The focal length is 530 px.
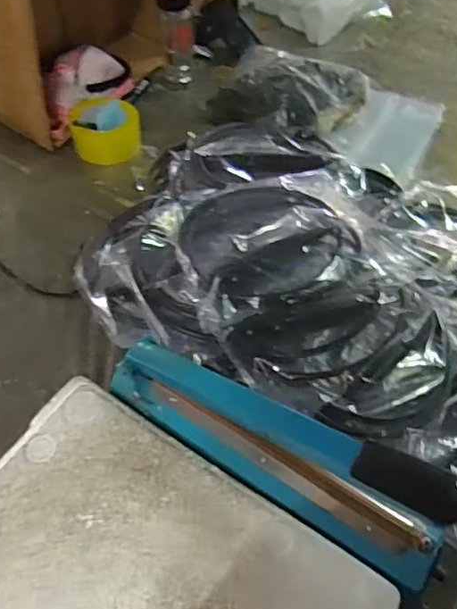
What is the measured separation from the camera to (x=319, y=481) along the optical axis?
21.10 inches

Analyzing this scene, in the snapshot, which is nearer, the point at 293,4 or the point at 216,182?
the point at 216,182

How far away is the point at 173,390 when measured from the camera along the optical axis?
1.920 feet

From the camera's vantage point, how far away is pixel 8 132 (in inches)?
37.29

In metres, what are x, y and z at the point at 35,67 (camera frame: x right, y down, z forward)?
(-0.292, -0.359, 0.795)

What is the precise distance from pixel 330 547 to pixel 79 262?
0.49 meters

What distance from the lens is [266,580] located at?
0.51 m

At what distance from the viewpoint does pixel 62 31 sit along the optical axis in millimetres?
993

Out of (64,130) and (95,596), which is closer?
(95,596)

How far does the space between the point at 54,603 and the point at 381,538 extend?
305 mm

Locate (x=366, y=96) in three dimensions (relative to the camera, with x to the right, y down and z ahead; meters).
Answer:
(0.269, -0.406, 1.013)

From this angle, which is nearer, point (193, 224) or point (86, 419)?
point (86, 419)

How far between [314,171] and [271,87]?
0.785 feet

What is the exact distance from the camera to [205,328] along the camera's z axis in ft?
2.03

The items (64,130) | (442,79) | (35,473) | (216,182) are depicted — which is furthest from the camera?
(442,79)

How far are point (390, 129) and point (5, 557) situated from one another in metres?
0.92

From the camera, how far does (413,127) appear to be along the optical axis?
1.01 metres

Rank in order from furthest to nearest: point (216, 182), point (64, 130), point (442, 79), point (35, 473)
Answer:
point (442, 79) → point (64, 130) → point (216, 182) → point (35, 473)

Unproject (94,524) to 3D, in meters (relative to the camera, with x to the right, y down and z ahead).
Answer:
(-0.130, 0.213, 0.531)

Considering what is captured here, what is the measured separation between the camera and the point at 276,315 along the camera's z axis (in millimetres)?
639

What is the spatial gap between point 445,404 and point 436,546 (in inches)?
6.52

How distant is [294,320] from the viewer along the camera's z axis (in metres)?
0.65

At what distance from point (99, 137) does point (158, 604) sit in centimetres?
71.2
